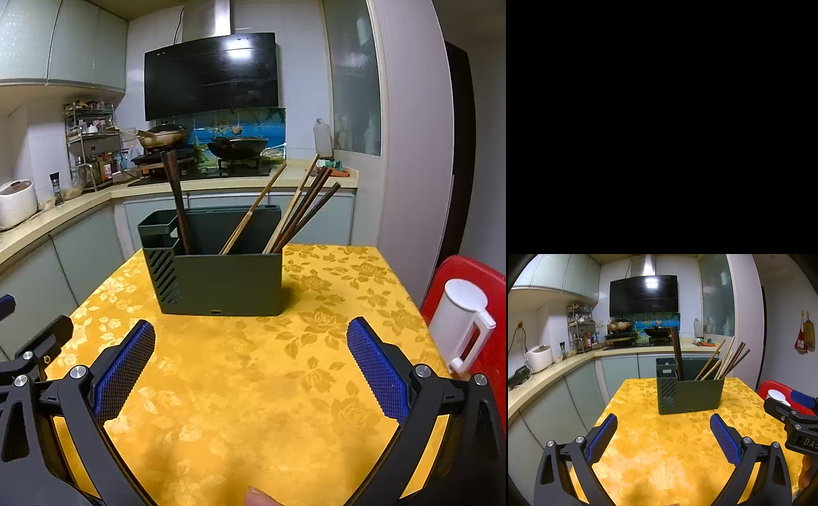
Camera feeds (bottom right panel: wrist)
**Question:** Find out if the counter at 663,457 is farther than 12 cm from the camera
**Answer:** Yes

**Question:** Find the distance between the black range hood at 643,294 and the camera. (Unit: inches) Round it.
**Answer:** Roughly 44 in from the viewpoint.

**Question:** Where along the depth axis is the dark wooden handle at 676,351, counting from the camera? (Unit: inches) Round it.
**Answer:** Depth: 13 in.

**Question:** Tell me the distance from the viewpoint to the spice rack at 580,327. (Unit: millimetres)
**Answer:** I'd estimate 1078 mm.

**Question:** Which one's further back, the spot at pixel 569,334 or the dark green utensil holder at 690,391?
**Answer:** The spot at pixel 569,334 is the farther one.

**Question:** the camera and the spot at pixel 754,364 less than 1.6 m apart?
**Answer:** Yes

